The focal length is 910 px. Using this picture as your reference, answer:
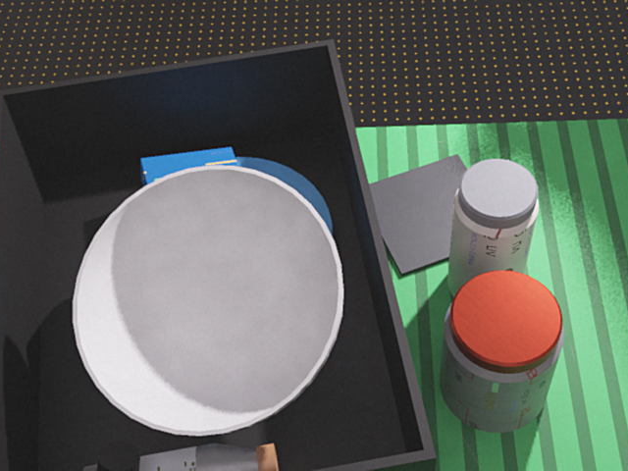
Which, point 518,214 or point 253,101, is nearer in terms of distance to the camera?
point 518,214

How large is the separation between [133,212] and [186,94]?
0.181 m

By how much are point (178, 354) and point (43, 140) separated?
27.5cm

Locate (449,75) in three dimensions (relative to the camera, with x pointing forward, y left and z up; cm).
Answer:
(190.1, -28.4, 33.5)

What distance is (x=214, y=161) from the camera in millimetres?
840

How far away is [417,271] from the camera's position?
81.1 cm

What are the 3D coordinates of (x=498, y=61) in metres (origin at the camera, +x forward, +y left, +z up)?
(1.915, -0.390, 0.367)

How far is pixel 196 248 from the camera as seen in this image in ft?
2.391

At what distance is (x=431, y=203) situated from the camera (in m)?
0.847

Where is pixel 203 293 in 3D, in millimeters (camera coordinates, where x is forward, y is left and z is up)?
(723, 87, -46)

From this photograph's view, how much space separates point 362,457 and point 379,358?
87 millimetres

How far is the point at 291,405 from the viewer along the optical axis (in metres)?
0.741

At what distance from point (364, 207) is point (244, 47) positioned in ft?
4.404

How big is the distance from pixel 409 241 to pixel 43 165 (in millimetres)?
357

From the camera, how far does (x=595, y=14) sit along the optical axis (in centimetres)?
197.9

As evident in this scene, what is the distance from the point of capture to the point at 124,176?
89.6cm

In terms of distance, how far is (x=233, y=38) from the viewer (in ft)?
6.596

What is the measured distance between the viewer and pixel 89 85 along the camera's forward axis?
0.812m

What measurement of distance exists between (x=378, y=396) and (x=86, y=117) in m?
0.367
